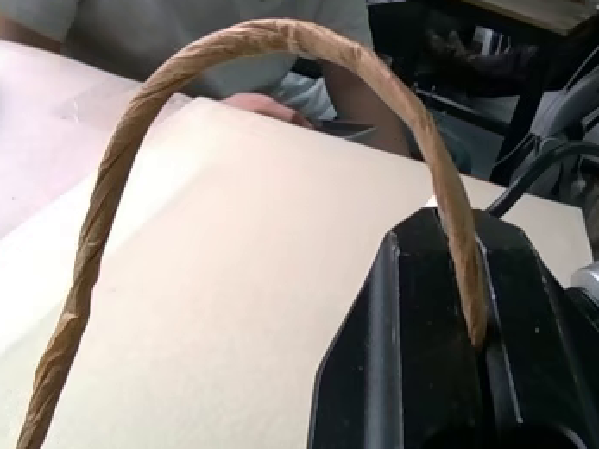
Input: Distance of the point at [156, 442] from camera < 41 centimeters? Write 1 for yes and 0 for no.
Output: 1
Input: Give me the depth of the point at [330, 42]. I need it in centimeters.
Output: Roughly 8.0 centimeters from the viewpoint.
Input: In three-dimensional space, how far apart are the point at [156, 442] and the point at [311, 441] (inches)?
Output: About 10.0 inches, straight-line.
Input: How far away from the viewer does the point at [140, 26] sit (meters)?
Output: The camera is 0.782 meters from the point at [140, 26].
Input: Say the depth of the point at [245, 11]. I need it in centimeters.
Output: Around 82.6 centimeters.
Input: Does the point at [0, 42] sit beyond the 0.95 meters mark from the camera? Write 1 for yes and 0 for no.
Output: 0
